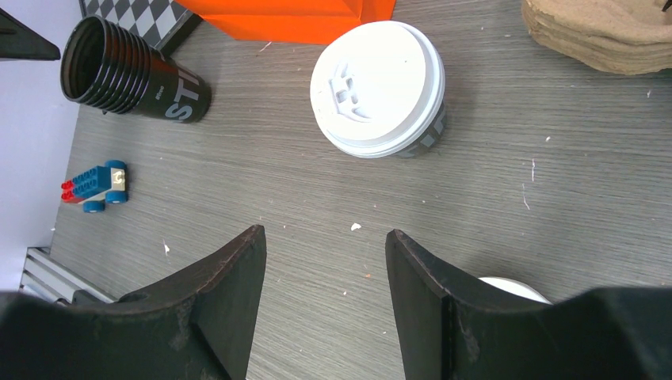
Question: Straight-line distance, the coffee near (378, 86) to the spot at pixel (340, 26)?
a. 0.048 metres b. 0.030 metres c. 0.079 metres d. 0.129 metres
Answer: d

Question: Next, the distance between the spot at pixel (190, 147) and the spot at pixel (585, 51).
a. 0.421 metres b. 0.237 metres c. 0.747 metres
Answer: a

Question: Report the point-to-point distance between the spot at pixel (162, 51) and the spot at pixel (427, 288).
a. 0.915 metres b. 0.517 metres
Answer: b

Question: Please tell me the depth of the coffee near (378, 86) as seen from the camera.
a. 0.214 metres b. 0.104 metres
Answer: a

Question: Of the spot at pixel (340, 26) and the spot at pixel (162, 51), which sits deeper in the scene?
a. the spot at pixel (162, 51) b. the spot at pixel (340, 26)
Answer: a

